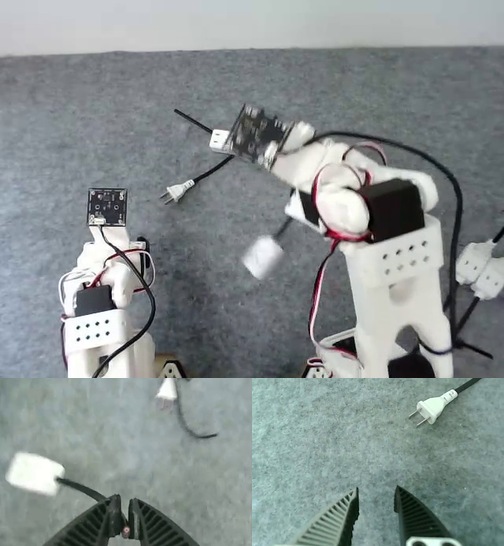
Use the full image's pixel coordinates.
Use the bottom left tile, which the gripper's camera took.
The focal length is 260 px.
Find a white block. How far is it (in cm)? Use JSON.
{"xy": [35, 474], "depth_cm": 27.3}
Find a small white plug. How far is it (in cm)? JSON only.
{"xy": [167, 390], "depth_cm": 33.4}
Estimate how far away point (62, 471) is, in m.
0.29
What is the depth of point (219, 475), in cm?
37.3
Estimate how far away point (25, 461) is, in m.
0.27
